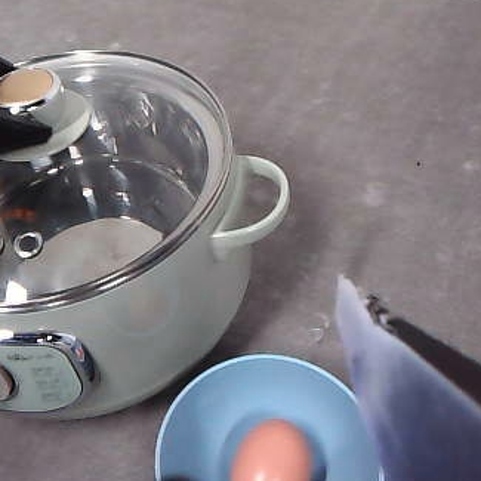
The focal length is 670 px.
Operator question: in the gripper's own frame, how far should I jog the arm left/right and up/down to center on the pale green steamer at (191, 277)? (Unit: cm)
1.5 cm right, then 11.8 cm down
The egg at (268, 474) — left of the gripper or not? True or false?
false
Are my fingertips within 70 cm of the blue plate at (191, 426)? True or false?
true
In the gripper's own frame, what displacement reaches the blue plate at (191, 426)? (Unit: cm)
1.5 cm right, then 20.2 cm down, then 19.5 cm forward
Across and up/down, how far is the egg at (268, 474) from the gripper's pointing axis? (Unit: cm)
5.6 cm right, then 20.7 cm down
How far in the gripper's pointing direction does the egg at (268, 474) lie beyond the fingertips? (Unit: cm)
16.4 cm
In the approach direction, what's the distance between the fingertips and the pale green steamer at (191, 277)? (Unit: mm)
220 mm
